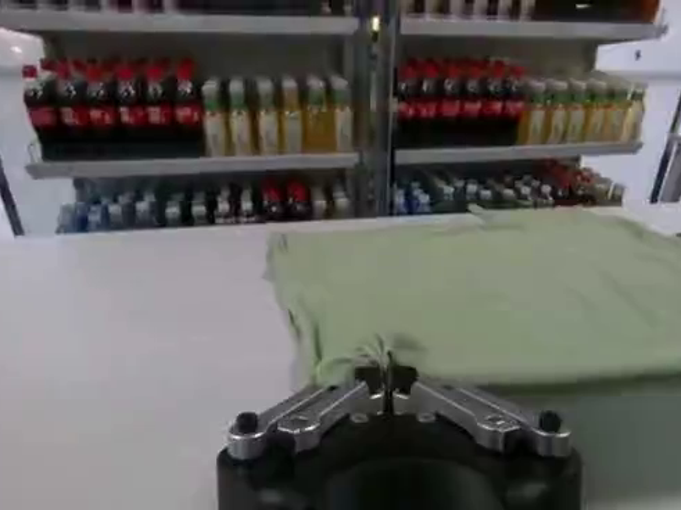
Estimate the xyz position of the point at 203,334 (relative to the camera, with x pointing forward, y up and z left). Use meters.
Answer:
(0.423, -0.073, 0.125)

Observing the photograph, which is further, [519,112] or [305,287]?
[519,112]

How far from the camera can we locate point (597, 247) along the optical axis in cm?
59.4

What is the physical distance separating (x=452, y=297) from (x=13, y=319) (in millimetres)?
433

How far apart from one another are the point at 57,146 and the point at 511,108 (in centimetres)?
130.8

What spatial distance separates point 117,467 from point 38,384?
4.81 inches

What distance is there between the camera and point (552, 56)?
1.688m

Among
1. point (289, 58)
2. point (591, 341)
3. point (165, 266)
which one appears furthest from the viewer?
point (289, 58)

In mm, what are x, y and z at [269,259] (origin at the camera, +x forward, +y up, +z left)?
(561, -6, 85)

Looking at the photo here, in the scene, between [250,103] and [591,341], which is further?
[250,103]

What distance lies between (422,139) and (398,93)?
0.158m

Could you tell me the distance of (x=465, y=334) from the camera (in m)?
0.407

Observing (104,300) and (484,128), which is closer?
(104,300)

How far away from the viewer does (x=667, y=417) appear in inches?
12.84

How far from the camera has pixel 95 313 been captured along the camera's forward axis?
454 mm

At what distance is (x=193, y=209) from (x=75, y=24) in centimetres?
53.3

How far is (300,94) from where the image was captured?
134.0cm

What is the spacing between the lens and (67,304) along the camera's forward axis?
1.543ft

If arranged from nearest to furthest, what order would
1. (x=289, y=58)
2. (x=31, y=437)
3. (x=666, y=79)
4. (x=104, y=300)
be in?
(x=31, y=437), (x=104, y=300), (x=289, y=58), (x=666, y=79)

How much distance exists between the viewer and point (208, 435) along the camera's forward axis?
1.034ft

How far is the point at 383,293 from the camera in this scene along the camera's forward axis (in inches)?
18.88

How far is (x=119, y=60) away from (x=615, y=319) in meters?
1.346

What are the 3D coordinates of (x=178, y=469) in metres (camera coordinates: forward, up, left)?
(0.291, -0.136, 0.103)
